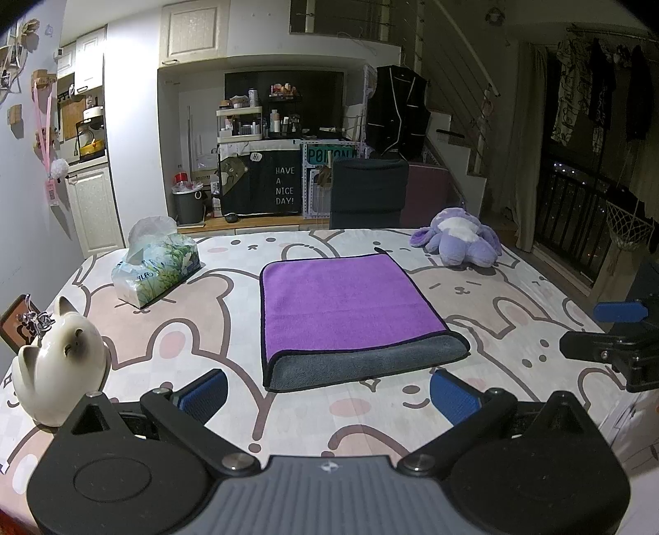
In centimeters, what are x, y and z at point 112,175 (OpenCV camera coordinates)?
(-157.7, -91.8, 170.7)

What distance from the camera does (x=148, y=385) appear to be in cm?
35.3

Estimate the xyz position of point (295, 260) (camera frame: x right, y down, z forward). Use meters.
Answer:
(-0.068, -0.083, 0.641)

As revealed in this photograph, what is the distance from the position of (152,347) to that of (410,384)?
0.381 meters

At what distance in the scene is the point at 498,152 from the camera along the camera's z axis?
8.265 feet

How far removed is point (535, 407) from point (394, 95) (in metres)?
2.253

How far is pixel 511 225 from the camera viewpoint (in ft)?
8.844

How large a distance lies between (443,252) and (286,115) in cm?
186.5

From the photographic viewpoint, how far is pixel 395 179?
135.7 centimetres

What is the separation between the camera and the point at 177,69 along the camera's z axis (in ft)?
4.982

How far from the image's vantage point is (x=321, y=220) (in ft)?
7.490

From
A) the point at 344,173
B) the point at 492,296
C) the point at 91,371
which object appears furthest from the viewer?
the point at 344,173

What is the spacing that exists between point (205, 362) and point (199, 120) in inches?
94.64

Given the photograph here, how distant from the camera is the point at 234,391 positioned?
1.189 ft

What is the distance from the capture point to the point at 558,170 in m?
2.180

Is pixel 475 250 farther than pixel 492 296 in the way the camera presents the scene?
Yes

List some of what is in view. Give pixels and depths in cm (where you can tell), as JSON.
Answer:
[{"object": "desk", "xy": [197, 321], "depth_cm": 47.1}, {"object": "tissue pack", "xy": [158, 268], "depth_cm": 49.6}, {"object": "cream cat figurine", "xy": [57, 362]}, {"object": "purple plush toy", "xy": [459, 243], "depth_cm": 64.2}, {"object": "purple towel", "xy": [342, 305], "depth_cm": 52.0}]

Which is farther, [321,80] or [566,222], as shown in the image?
[566,222]
